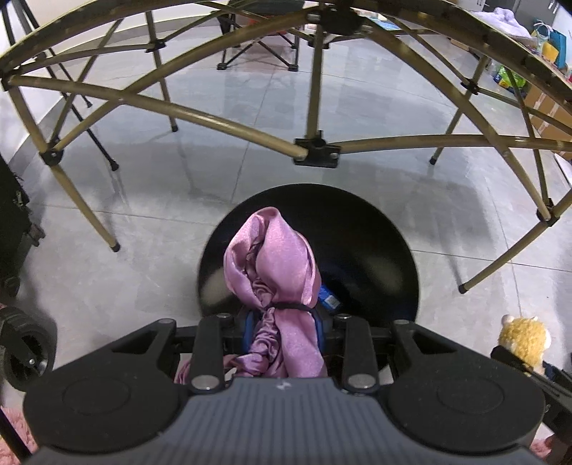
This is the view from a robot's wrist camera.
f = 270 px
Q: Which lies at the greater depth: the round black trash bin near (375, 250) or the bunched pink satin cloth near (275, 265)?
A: Comparing how far the round black trash bin near (375, 250) and the bunched pink satin cloth near (275, 265) are from the camera, the farther is the round black trash bin.
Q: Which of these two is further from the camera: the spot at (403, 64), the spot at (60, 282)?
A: In terms of distance to the camera, between the spot at (403, 64) and the spot at (60, 282) the larger belongs to the spot at (403, 64).
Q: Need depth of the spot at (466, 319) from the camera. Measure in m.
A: The depth of the spot at (466, 319) is 0.50 m.
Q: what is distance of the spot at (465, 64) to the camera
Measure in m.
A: Looking through the camera, the spot at (465, 64) is about 1.50 m away.
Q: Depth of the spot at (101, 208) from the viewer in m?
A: In this image, the depth of the spot at (101, 208) is roughly 0.59 m.
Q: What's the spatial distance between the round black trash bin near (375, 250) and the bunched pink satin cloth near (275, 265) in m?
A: A string stretched from the round black trash bin near (375, 250) to the bunched pink satin cloth near (275, 265) would measure 0.21 m.
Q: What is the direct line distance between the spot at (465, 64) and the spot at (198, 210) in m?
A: The estimated distance from the spot at (198, 210) to the spot at (465, 64) is 2.41 m.
